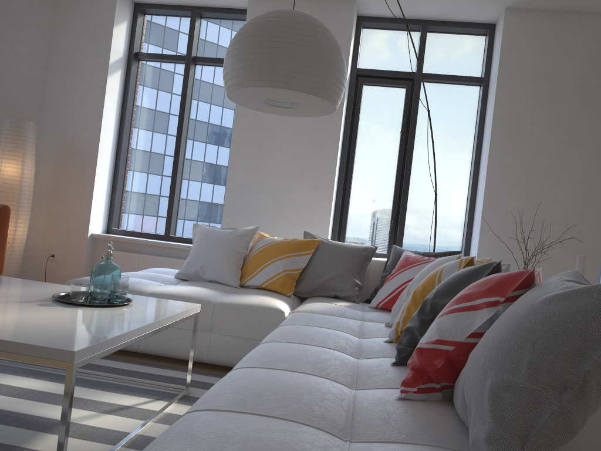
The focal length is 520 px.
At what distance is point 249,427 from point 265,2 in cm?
449

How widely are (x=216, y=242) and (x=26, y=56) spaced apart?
3.02 m

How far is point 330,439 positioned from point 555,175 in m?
4.02

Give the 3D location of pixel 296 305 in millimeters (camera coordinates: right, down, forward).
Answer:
(-25, 514, 3363)

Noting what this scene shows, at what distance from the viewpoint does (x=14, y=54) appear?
4.94 metres

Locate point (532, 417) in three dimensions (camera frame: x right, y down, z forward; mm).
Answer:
(432, 359, 971)

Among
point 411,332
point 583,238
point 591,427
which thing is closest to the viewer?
point 591,427

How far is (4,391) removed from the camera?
2.27 m

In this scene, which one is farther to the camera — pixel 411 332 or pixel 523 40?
pixel 523 40

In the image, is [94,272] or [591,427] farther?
[94,272]

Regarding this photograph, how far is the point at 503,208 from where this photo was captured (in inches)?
177

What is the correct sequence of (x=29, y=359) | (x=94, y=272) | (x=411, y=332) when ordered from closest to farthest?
(x=29, y=359) → (x=411, y=332) → (x=94, y=272)

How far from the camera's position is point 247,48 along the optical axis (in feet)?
7.50

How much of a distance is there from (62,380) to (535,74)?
426 cm

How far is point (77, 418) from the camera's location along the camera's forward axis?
2.07 metres

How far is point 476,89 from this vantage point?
5001 mm

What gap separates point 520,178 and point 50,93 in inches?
176

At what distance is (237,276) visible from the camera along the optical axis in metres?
3.55

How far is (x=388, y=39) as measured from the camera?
16.8ft

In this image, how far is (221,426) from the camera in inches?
43.2

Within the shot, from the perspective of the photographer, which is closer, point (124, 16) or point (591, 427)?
point (591, 427)

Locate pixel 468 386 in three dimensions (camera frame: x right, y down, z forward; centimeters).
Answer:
(38, 36, 116)

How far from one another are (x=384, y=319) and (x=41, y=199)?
379 centimetres
